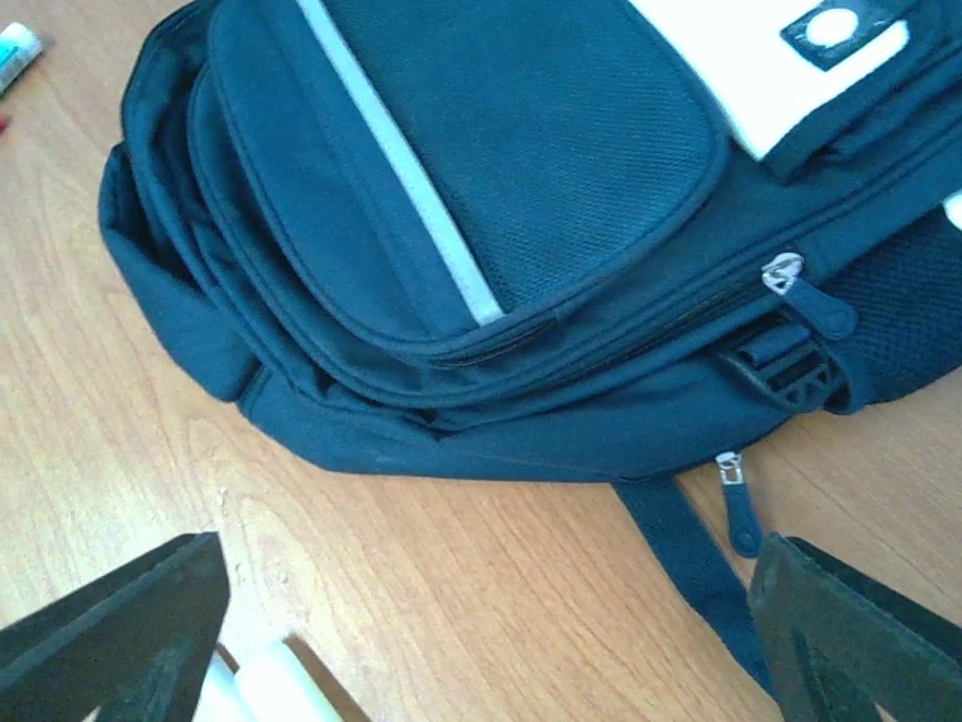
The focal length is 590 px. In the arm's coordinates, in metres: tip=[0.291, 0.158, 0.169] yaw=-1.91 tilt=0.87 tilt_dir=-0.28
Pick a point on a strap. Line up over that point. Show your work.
Strap: pixel (683, 545)
Spot straight below the gripper: (514, 602)
Gap right in the picture ≈ 0.070 m
Gap up in the picture ≈ 0.022 m
Picture right, in the arm's axes = (cos(yaw), sin(yaw)) = (cos(-1.91), sin(-1.91)) = (-0.333, -0.943)
Picture up, in the arm's axes = (-sin(yaw), cos(yaw)) = (0.943, -0.333)
Move = gap right × picture right + gap up × picture up = 0.070 × (-0.333, -0.943) + 0.022 × (0.943, -0.333) = (-0.003, -0.073) m
New position = tip + move = (0.291, 0.158) + (-0.003, -0.073) = (0.288, 0.085) m
Distance to move = √((-0.003)² + (-0.073)²) = 0.073 m
Already lined up (within 0.02 m)? 0.073 ≥ 0.02, so no
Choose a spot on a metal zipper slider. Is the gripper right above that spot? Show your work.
Metal zipper slider: pixel (830, 315)
Spot straight below the gripper: (514, 602)
Gap right in the picture ≈ 0.117 m
Gap up in the picture ≈ 0.095 m
Picture right, in the arm's axes = (cos(yaw), sin(yaw)) = (cos(-1.91), sin(-1.91)) = (-0.333, -0.943)
Picture up, in the arm's axes = (-sin(yaw), cos(yaw)) = (0.943, -0.333)
Move = gap right × picture right + gap up × picture up = 0.117 × (-0.333, -0.943) + 0.095 × (0.943, -0.333) = (0.051, -0.142) m
New position = tip + move = (0.291, 0.158) + (0.051, -0.142) = (0.342, 0.016) m
Distance to move = √(0.051² + (-0.142)²) = 0.151 m
Lined up (within 0.02 m)? 0.151 ≥ 0.02, so no
